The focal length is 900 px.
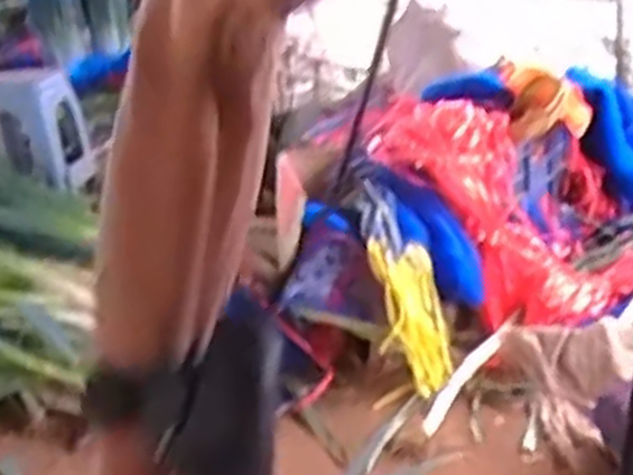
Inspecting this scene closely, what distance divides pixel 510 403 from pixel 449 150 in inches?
19.81

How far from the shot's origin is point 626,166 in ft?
6.733

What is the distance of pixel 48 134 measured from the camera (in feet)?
9.249

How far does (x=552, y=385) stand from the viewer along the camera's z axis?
155.6 centimetres

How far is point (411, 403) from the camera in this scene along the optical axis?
60.90 inches

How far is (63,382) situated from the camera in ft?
5.336

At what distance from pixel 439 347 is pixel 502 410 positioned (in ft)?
0.559

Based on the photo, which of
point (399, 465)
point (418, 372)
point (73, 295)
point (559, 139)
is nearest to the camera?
point (399, 465)

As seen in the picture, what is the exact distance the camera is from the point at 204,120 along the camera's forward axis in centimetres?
34.0

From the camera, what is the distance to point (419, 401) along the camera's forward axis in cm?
155.8

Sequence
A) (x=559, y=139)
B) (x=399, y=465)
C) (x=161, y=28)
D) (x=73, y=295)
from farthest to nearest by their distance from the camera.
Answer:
(x=559, y=139)
(x=73, y=295)
(x=399, y=465)
(x=161, y=28)

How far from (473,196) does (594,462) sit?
21.75 inches

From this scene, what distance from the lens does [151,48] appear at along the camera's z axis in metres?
0.341

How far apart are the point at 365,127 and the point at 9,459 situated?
100.4 cm

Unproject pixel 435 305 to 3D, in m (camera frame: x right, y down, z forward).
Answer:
(0.218, 0.124, 1.642)

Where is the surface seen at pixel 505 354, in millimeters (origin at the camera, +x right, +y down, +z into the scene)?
(351, 217, 1657)

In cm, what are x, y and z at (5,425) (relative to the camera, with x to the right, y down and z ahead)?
(-54.8, 33.0, 158.7)

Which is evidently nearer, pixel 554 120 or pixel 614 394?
pixel 614 394

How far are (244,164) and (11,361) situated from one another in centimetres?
141.5

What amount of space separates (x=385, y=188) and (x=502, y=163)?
0.275 meters

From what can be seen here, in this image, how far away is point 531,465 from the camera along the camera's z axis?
54.57 inches

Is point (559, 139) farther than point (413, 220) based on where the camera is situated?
Yes

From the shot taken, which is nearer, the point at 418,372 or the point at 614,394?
the point at 614,394
